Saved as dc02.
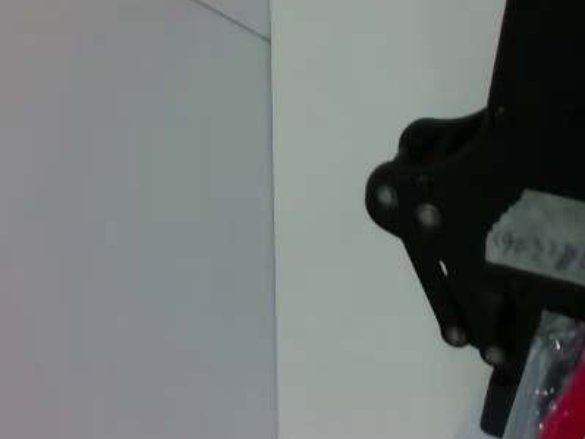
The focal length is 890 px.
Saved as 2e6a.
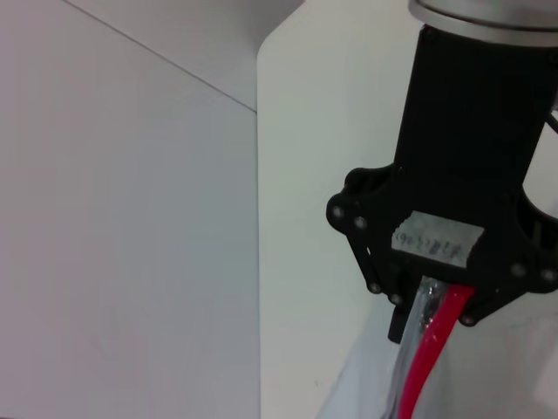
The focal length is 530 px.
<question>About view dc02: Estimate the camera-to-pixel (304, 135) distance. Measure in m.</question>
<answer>0.266 metres</answer>
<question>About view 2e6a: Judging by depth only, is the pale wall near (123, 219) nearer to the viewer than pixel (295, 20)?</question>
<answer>yep</answer>
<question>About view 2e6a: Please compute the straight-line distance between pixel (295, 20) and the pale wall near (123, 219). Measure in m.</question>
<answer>0.148 metres</answer>
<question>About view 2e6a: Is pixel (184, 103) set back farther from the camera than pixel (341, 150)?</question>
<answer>yep</answer>
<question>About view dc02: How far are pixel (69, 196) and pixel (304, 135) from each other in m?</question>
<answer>0.073 metres</answer>
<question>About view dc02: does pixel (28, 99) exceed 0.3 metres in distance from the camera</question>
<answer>nope</answer>
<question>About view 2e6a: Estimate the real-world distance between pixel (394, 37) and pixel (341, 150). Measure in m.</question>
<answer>0.050 metres</answer>
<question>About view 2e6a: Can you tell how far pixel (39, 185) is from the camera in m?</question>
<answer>0.208 metres</answer>
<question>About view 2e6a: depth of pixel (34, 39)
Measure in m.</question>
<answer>0.221 metres</answer>
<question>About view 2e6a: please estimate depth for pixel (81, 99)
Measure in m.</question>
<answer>0.229 metres</answer>
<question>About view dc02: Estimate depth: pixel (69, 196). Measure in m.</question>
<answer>0.231 metres</answer>
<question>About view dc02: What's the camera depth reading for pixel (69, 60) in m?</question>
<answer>0.241 metres</answer>
